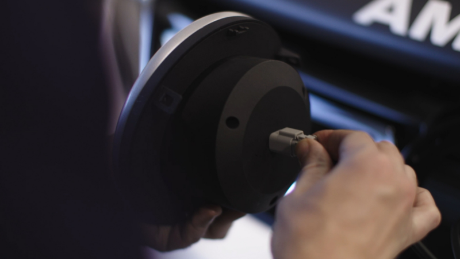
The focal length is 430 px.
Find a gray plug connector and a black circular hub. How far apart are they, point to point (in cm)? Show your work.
Gray plug connector: pixel (287, 140), depth ≈ 28.7 cm
Black circular hub: pixel (210, 121), depth ≈ 28.1 cm
Offset across the image ≈ 5.3 cm
Depth offset = 28.7 - 28.1 = 0.6 cm
Distance = sqrt(offset across the image^2 + depth offset^2) = sqrt(5.3^2 + 0.6^2) = 5.3 cm
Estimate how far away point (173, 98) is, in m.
0.275
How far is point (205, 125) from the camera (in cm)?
28.3
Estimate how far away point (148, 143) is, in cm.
28.6
